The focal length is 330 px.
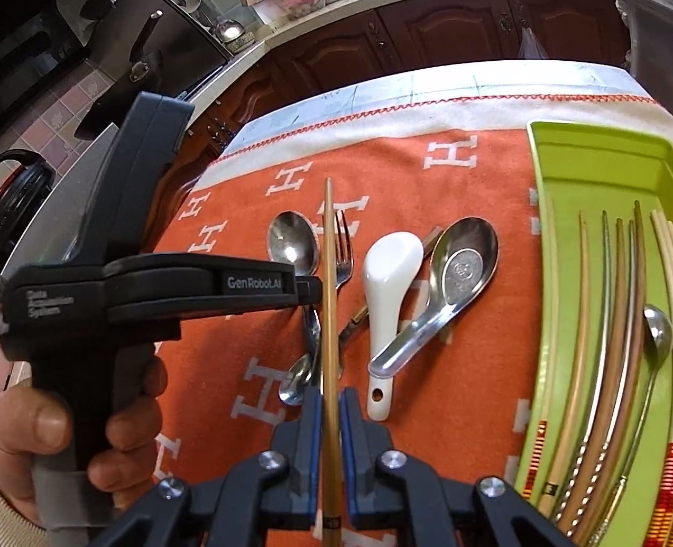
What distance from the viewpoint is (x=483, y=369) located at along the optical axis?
14.9cm

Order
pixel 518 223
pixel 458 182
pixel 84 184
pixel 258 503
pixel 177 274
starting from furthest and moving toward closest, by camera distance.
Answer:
pixel 84 184 > pixel 458 182 > pixel 518 223 > pixel 177 274 > pixel 258 503

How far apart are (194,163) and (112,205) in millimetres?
595

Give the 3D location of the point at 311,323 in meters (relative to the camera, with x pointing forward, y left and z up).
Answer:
(0.203, 0.016, -0.032)

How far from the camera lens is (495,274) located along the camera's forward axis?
17.6cm

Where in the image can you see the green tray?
(608, 160)

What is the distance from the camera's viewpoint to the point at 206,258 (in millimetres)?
101

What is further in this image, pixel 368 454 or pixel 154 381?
pixel 154 381

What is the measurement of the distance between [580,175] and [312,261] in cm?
21.2

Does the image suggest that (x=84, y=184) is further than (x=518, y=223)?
Yes

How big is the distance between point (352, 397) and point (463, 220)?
0.136 meters

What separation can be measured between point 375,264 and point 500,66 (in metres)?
0.373

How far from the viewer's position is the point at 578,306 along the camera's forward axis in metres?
0.140

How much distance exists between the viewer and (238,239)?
0.319m

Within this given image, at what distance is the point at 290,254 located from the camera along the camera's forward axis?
0.242 metres

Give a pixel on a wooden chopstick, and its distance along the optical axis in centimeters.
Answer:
(329, 287), 14.8 centimeters

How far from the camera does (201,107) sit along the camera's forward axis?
0.598m

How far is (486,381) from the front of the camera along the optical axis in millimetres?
144

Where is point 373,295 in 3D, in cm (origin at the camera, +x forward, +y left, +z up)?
(18.1, -2.1, -1.2)
